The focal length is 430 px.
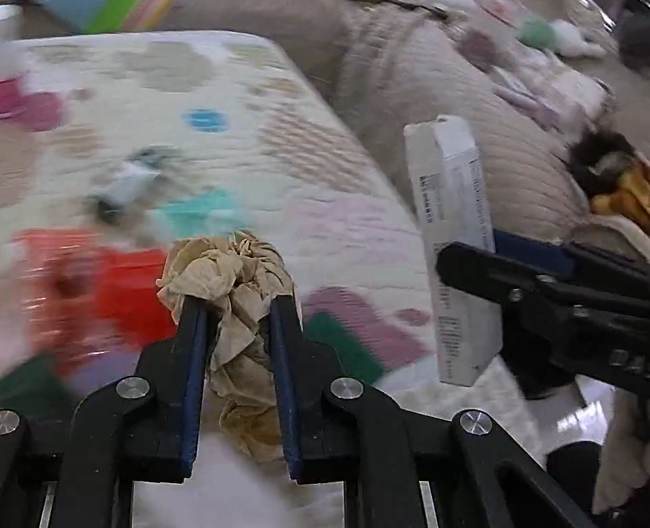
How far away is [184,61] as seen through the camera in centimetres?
46.2

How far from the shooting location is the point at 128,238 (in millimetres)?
297

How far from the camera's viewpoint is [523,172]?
88.1 centimetres

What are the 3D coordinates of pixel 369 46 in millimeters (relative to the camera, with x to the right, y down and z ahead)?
(156, -637, 1156)

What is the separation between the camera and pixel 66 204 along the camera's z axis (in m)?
0.29

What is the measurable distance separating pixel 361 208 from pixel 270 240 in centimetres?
11.2

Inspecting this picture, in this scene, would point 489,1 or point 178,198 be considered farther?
point 489,1

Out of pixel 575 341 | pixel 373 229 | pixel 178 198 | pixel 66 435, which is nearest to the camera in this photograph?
pixel 66 435

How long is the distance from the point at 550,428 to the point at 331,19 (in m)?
1.17

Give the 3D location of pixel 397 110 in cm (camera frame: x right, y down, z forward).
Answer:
(21.1, -41.3, 111.4)

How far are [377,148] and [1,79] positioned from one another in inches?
41.14

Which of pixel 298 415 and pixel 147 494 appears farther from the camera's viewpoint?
pixel 147 494

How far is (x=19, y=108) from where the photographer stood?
0.31 meters

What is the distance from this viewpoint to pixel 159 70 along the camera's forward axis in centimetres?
43.4

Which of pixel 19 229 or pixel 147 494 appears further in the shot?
pixel 19 229

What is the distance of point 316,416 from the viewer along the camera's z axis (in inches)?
3.18

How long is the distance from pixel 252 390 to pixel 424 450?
0.07m

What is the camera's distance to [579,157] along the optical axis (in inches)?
35.94

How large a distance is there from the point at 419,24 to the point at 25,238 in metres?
1.34

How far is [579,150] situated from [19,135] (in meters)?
1.13

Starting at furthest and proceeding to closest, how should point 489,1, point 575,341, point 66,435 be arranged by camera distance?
point 489,1, point 575,341, point 66,435

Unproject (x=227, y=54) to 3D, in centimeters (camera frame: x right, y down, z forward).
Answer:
(-12.3, -27.8, 50.7)

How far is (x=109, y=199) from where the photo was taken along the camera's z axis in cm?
28.4
